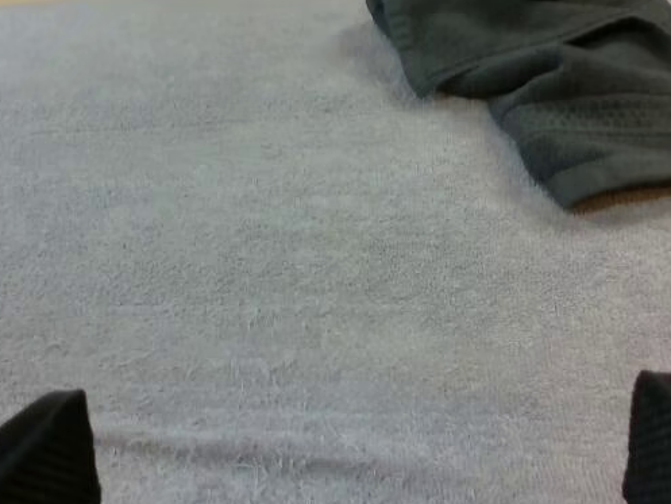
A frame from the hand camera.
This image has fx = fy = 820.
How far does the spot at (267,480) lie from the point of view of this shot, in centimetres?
36.1 centimetres
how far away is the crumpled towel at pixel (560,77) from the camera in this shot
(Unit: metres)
0.469 metres
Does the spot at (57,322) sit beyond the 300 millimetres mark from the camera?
yep
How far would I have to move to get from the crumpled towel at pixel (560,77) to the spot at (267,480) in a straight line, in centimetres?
27.4 centimetres
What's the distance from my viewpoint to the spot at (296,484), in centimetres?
35.8 centimetres
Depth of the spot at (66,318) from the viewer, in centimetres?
45.6 centimetres
